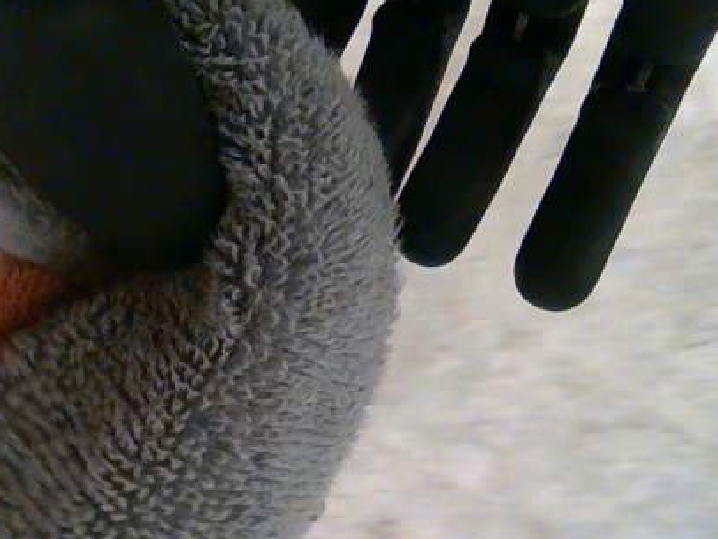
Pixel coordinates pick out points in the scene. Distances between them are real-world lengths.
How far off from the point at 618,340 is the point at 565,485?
0.448 ft

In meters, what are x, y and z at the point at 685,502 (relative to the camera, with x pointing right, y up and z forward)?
(0.275, -0.197, 0.588)

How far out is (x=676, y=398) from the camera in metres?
0.595

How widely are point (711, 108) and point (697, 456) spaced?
0.295 meters

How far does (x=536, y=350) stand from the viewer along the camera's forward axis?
62.9 centimetres

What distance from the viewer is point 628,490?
1.974 ft

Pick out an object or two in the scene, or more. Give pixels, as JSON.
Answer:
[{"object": "grey towel", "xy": [133, 488]}]

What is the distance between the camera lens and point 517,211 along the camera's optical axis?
0.641m

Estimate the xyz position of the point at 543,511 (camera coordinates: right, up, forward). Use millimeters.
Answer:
(165, -216, 620)

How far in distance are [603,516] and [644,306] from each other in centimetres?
18.7

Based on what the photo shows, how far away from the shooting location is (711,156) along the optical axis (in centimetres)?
59.7

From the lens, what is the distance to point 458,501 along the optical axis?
64.1cm

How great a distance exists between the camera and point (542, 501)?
0.621 m

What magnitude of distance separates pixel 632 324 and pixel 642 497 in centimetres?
14.9

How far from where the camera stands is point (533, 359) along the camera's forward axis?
63.0 centimetres
